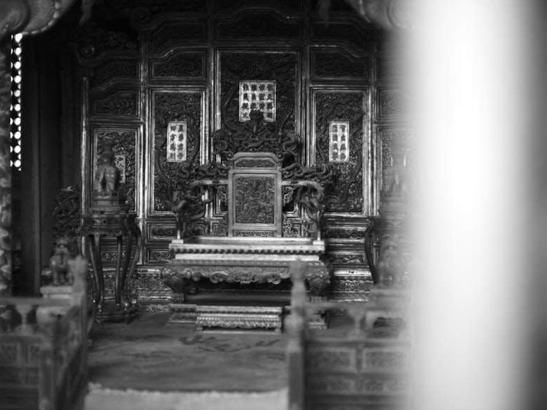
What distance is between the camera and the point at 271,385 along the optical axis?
4.56 meters

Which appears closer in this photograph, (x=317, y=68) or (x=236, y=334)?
(x=236, y=334)

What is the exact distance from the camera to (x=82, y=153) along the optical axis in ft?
24.3

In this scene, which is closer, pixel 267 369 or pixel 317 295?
pixel 267 369

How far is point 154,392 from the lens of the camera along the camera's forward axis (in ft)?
14.6

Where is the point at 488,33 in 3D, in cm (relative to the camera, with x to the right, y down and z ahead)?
(28, -23, 94)

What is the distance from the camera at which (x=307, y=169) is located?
722cm

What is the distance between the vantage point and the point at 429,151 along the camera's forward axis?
98cm

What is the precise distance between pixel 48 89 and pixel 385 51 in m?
3.51

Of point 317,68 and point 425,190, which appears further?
point 317,68

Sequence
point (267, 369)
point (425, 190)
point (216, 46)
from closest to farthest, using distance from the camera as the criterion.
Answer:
point (425, 190) < point (267, 369) < point (216, 46)

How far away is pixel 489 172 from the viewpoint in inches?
37.5

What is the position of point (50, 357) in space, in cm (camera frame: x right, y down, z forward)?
(-127, 87, 401)

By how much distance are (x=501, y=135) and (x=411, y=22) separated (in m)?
0.27

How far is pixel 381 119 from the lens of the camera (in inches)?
290

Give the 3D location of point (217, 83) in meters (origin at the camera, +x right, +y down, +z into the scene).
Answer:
(-0.59, -1.28, 7.44)

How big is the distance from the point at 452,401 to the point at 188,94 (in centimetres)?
673

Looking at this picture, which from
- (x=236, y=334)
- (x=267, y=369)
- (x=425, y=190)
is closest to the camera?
(x=425, y=190)

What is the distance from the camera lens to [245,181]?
723 centimetres

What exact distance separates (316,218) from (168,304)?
5.84 ft

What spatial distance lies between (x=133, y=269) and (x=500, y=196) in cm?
646

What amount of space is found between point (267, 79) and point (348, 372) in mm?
3950

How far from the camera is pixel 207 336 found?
19.7 feet
